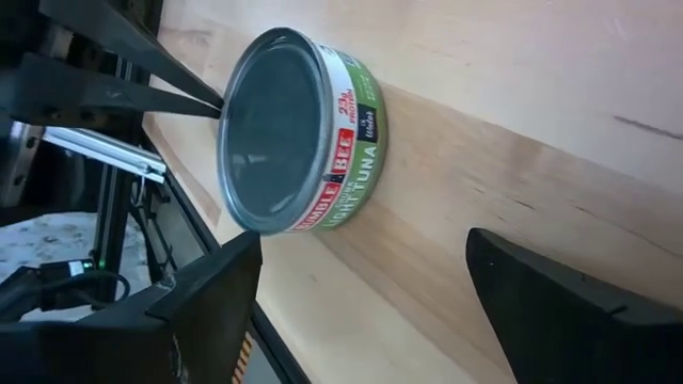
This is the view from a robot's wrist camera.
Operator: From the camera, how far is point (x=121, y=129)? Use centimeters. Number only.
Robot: 40.0
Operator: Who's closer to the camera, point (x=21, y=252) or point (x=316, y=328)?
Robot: point (x=316, y=328)
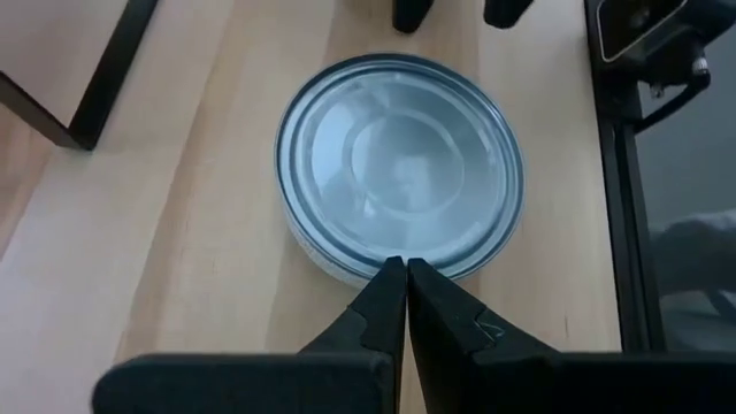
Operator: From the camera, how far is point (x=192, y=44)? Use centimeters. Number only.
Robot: 15.0
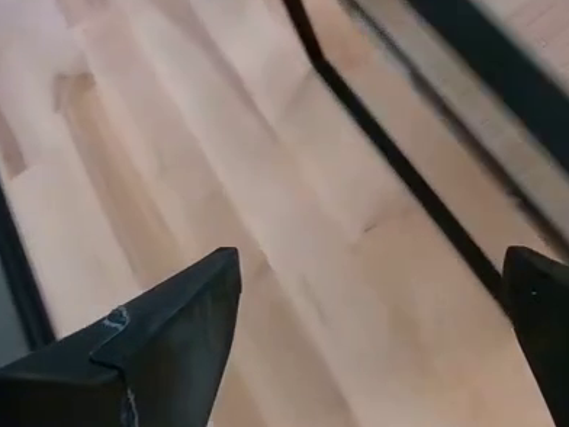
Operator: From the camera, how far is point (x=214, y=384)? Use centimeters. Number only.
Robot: 9.2
